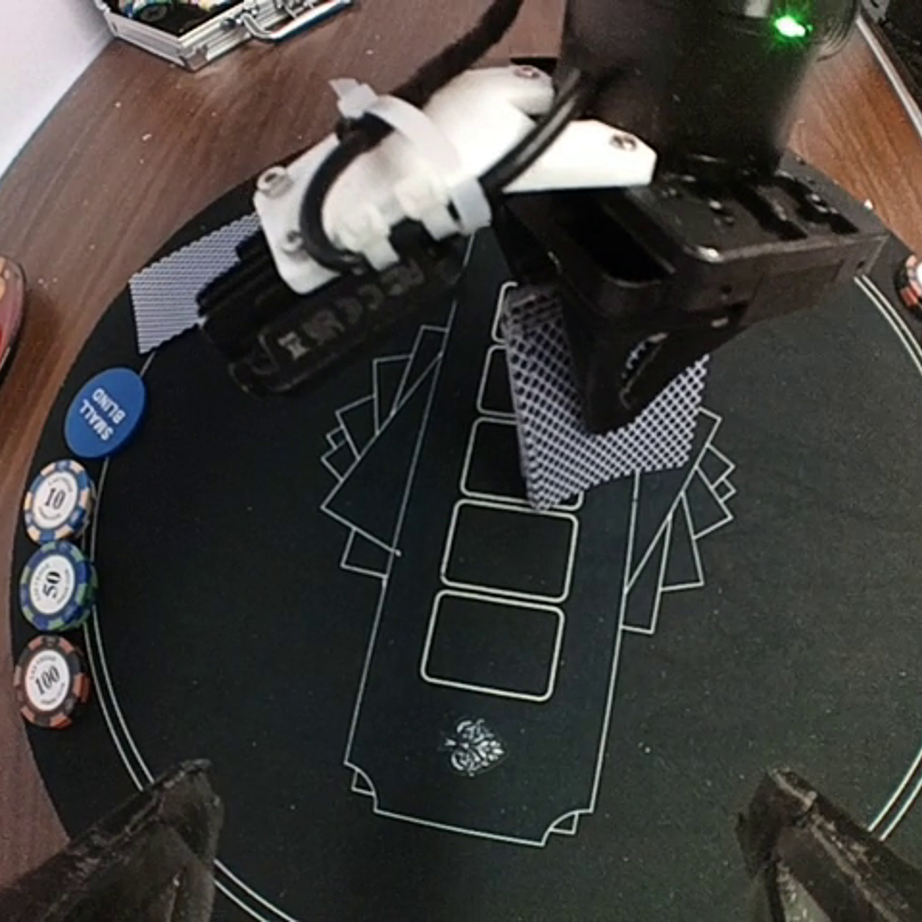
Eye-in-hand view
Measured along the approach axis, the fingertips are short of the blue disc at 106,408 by 7.9 in.
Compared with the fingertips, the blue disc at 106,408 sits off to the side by 7.1 in left.
